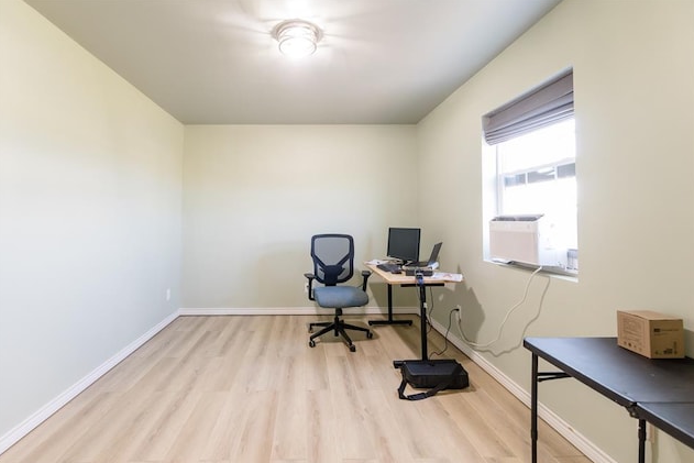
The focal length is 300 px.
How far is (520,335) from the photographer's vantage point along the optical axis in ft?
6.63

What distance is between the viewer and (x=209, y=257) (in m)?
3.83

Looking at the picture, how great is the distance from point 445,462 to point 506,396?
84 cm

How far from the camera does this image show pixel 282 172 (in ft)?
12.7

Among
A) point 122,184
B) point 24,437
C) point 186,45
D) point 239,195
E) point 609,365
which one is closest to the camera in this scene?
point 609,365

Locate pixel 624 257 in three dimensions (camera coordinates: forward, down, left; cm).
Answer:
(138, 12, -129)

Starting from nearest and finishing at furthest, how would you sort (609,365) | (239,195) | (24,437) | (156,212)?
(609,365) < (24,437) < (156,212) < (239,195)

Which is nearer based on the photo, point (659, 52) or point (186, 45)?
point (659, 52)

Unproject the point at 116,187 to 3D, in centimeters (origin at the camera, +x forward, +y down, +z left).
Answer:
(254, -38, 198)

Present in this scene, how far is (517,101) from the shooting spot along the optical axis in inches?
83.3

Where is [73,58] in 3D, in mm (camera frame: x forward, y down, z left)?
(2069, -1207, 1914)

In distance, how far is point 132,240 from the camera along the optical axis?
9.16ft

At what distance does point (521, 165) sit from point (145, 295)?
366cm

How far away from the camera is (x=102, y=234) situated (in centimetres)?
238

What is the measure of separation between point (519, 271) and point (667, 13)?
1444 mm

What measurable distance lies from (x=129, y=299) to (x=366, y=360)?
225 centimetres

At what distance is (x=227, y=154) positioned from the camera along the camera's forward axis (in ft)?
12.6

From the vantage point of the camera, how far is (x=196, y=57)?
2268 millimetres

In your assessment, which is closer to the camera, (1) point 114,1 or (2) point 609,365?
(2) point 609,365

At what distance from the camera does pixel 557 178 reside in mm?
1915

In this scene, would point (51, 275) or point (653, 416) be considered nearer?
point (653, 416)

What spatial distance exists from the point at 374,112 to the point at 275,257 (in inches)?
85.8

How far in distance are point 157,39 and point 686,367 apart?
324cm
